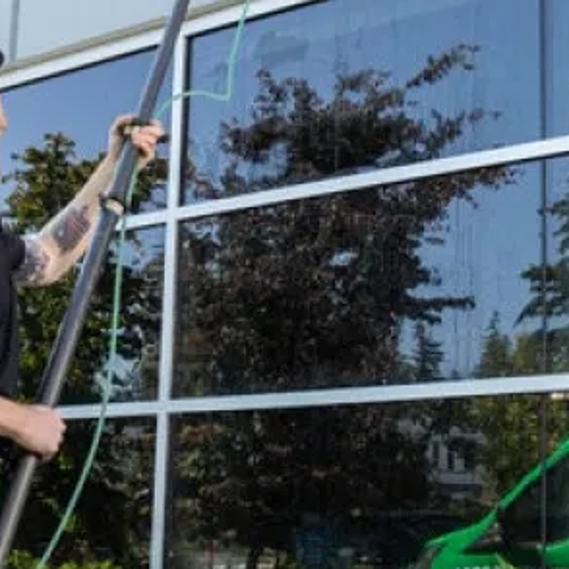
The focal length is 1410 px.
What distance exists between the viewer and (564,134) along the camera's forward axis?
4.72 meters

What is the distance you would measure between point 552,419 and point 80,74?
2.96 metres

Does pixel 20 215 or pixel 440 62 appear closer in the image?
pixel 440 62

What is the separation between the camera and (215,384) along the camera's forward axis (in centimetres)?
559

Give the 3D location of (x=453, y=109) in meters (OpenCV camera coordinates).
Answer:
(0.61, -0.63, 5.07)

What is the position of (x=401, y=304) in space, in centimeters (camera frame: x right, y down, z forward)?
(42, 7, 509)

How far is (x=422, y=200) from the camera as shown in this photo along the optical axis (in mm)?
5091

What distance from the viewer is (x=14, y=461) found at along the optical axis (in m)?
3.21

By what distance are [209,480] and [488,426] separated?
130 cm

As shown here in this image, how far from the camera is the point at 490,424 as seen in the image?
474cm

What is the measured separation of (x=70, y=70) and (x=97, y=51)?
0.22m

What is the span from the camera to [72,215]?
3.83 m

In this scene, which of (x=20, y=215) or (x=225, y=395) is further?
(x=20, y=215)

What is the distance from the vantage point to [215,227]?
5722 mm

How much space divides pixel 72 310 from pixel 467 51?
2.49 m

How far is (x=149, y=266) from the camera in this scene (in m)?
5.96

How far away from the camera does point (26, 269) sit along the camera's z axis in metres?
3.59

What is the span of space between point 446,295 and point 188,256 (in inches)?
50.2

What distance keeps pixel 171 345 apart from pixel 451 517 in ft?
4.89

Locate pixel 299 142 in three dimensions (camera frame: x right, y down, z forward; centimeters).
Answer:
(6, -56, 552)
